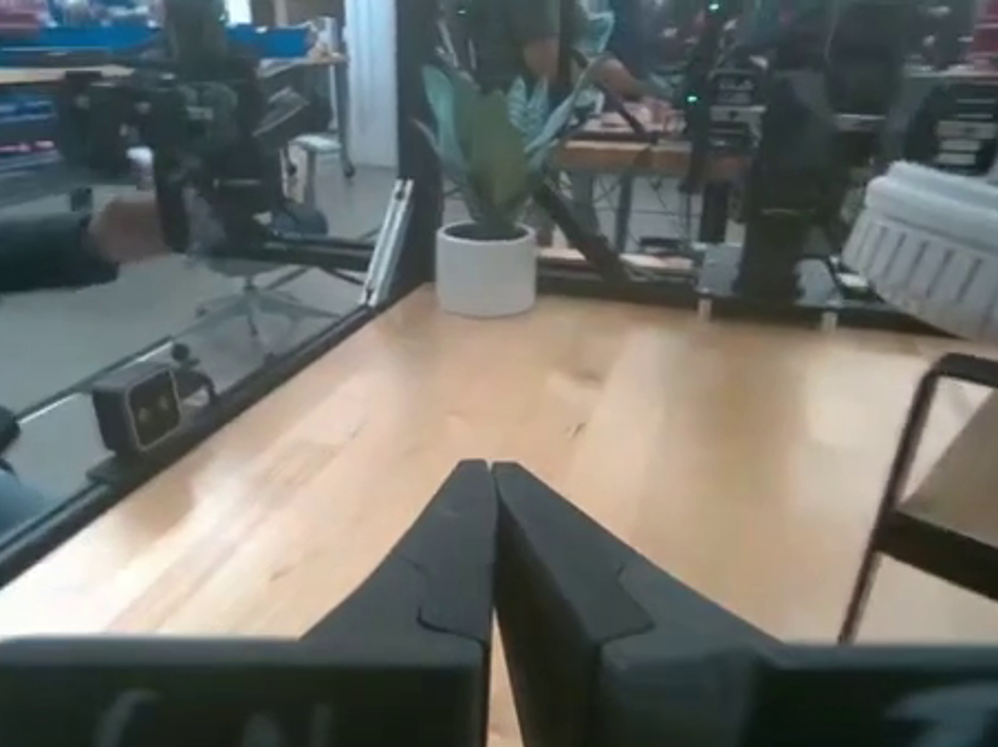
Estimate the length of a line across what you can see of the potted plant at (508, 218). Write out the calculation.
Real size ≈ 20.2 cm
Opposite edges: (507, 90), (510, 313)
Apparent size = √((510 - 507)² + (313 - 90)²) = 223 px
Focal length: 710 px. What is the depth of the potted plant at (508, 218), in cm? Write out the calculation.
Depth = focal length · real size / apparent size = 710 · 20.2 / 223 = 64.3 cm
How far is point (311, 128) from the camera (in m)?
1.03
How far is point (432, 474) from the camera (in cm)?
43.6
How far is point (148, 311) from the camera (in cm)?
318.4
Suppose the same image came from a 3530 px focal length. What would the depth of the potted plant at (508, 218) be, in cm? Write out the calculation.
Depth = focal length · real size / apparent size = 3530 · 20.2 / 223 = 319.8 cm
